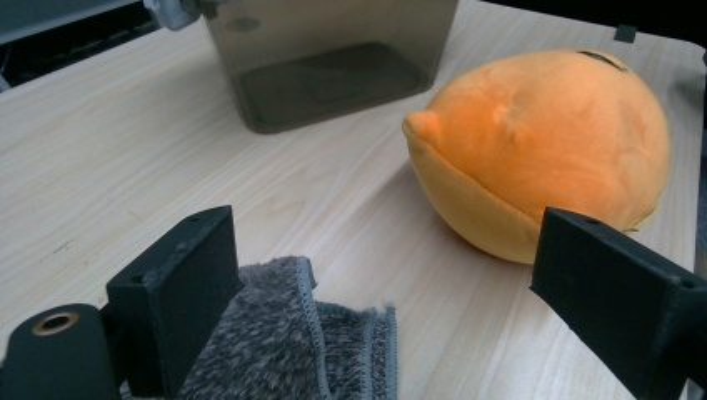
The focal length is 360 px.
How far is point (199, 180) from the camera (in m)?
0.281
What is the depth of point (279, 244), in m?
0.239
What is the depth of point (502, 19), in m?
0.483
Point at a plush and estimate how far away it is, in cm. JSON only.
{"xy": [539, 135], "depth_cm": 16.5}
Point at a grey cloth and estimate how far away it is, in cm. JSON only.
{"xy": [295, 347], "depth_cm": 14.0}
